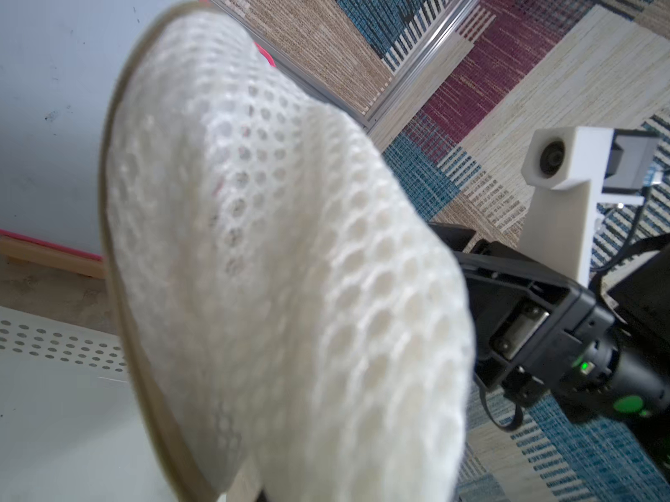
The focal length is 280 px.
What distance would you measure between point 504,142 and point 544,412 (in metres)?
0.515

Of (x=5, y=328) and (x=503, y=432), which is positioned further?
(x=503, y=432)

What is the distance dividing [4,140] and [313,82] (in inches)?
18.28

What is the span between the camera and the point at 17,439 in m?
0.270

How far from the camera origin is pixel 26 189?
289 mm

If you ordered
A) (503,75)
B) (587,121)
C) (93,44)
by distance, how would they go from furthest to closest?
(503,75) > (587,121) > (93,44)

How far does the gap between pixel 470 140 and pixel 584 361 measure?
1.988 feet

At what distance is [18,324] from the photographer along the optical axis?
10.15 inches

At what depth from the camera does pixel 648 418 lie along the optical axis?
17.6 centimetres

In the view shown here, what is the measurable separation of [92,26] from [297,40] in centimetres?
33.3

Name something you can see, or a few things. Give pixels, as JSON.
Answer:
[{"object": "mesh", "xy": [277, 260]}]

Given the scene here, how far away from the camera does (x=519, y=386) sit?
0.482 ft

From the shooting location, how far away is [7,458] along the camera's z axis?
0.259 metres

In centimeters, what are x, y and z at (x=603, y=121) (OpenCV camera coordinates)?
(47.9, -21.7, 53.0)

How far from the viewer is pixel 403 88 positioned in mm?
714

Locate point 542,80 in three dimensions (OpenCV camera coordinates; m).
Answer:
(0.408, -0.316, 0.574)

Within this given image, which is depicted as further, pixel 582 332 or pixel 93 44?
pixel 93 44

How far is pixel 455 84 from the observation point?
659 mm
